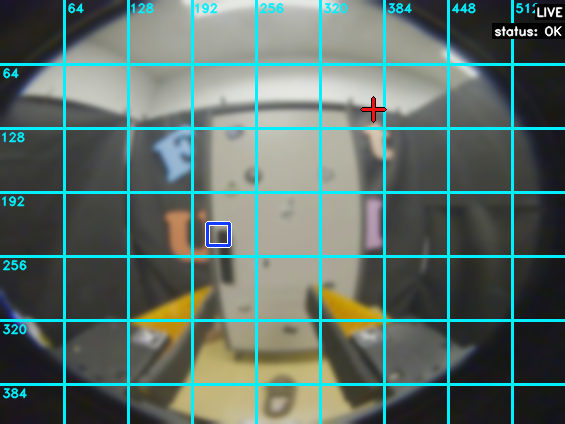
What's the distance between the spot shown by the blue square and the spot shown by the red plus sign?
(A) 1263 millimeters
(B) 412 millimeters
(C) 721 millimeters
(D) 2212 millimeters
(A) 1263 millimeters
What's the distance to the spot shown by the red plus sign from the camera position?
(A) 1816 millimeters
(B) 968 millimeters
(B) 968 millimeters
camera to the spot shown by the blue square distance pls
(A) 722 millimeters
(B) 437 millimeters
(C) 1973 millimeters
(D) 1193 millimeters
(B) 437 millimeters
